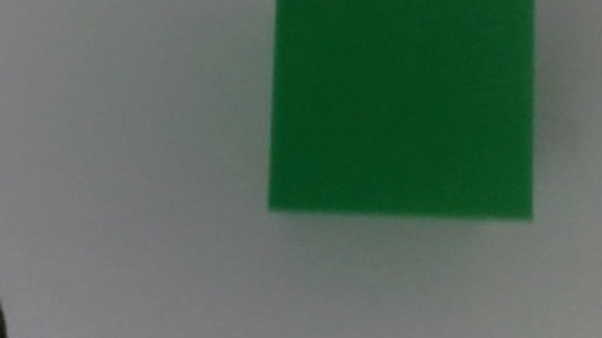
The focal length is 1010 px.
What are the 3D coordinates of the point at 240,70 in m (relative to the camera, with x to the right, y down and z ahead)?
(-0.014, -0.024, 0.241)

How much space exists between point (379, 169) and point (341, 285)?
60 millimetres

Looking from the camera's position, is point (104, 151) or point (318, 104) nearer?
point (318, 104)

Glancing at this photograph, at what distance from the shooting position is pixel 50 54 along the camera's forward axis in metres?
0.240

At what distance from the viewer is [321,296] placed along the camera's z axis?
0.241m

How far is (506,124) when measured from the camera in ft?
0.621

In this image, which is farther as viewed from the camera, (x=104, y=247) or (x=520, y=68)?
(x=104, y=247)

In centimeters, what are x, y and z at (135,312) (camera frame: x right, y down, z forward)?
(-3.9, 3.4, 24.1)

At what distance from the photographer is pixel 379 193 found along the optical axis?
0.188m

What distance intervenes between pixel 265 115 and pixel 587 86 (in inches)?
3.00

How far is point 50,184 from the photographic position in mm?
240

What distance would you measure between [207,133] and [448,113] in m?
0.073

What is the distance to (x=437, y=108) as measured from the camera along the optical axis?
188 mm

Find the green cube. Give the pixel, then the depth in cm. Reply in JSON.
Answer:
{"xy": [403, 83], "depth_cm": 18.8}

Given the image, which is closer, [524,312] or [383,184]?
[383,184]

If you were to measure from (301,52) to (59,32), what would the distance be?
7.9 centimetres

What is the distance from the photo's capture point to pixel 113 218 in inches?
9.47

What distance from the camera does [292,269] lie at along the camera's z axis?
0.241 metres
